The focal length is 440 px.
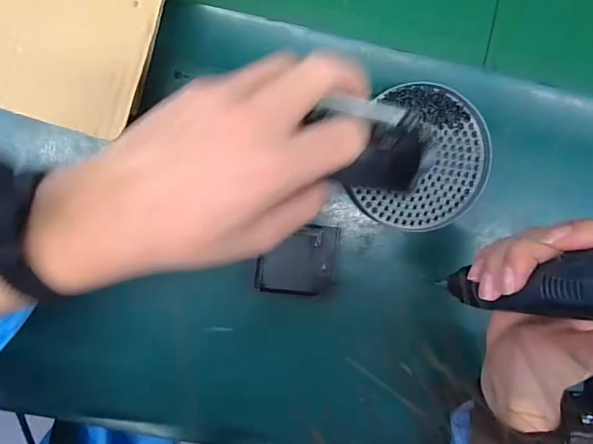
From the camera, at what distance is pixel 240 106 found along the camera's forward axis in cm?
20.0

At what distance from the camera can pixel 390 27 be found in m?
0.39

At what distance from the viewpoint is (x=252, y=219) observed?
0.691ft

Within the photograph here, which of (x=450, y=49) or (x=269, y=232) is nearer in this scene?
(x=269, y=232)

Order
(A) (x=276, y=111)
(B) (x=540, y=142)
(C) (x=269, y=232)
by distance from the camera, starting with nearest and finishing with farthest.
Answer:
(A) (x=276, y=111) < (C) (x=269, y=232) < (B) (x=540, y=142)

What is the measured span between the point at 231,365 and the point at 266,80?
0.893 ft

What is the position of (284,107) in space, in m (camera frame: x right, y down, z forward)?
(-0.005, -0.053, 0.204)

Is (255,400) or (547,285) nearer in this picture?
(547,285)

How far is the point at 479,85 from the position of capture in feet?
1.17

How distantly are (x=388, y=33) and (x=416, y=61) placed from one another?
0.169 feet

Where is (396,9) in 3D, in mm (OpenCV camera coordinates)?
(87, -185, 386)

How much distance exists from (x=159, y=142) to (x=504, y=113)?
283 millimetres

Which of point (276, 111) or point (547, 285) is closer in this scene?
point (276, 111)

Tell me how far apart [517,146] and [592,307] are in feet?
0.61

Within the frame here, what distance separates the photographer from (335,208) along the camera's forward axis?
363 millimetres

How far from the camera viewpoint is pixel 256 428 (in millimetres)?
393

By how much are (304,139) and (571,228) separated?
0.14 meters

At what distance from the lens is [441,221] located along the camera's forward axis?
1.177 feet

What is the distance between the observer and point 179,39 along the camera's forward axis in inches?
13.46

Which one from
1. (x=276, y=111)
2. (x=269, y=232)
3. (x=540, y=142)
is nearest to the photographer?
(x=276, y=111)

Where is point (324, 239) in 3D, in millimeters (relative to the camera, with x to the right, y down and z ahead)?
(23, 15, 362)

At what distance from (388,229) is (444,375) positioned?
142 mm

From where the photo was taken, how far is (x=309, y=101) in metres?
0.21
